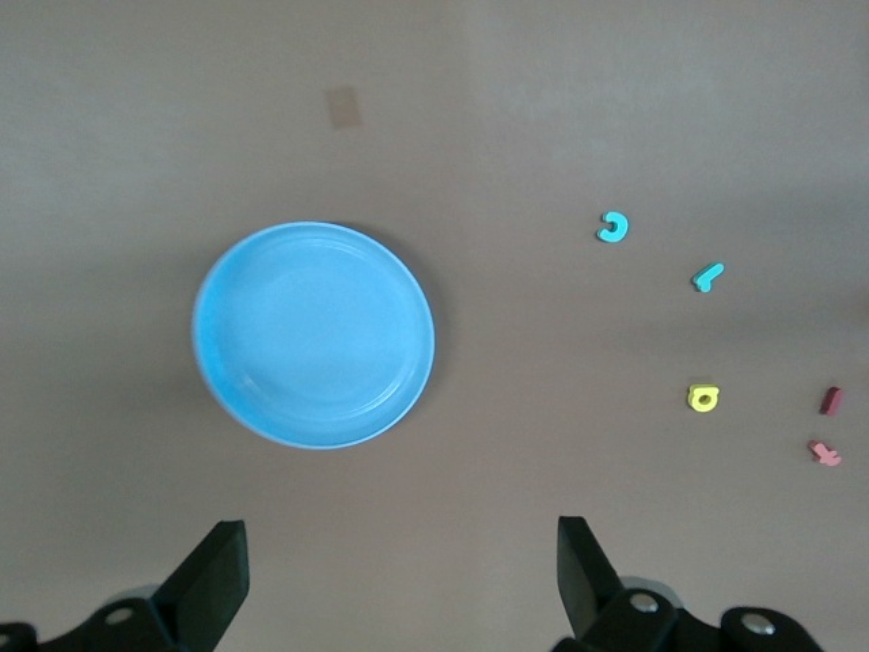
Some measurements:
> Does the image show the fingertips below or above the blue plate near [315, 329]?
The fingertips appear below the blue plate near [315, 329] in the image.
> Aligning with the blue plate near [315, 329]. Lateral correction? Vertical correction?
The planar move that aligns the end effector with the blue plate near [315, 329] is 9.7 cm left and 3.8 cm up.
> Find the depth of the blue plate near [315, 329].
The blue plate near [315, 329] lies at roughly 45.8 cm from the camera.
